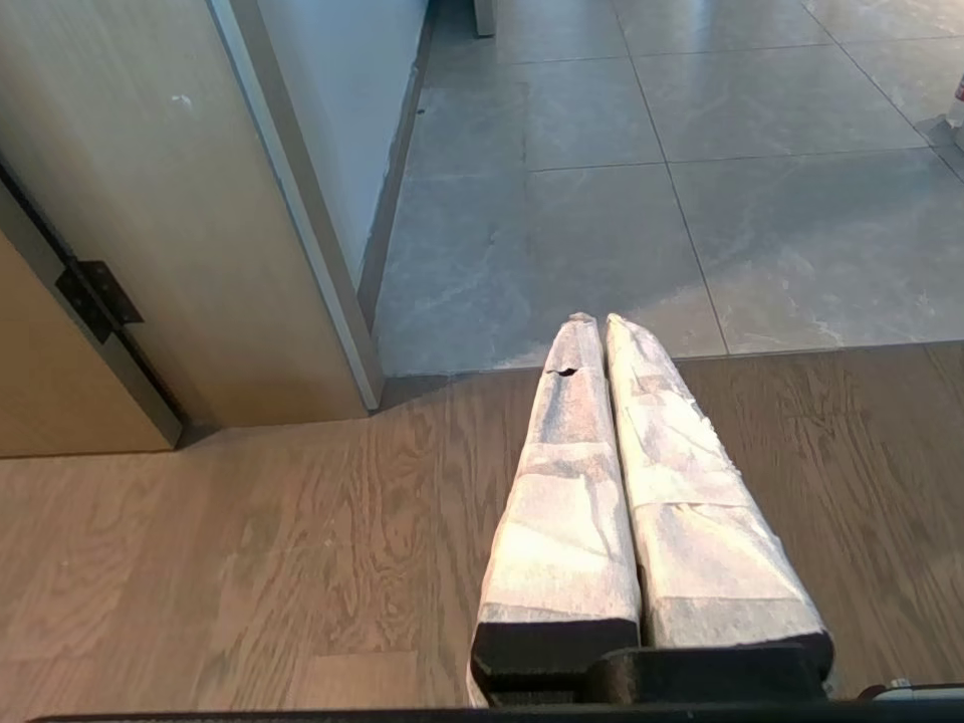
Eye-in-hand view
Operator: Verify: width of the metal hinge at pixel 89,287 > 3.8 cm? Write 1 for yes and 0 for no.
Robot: 1
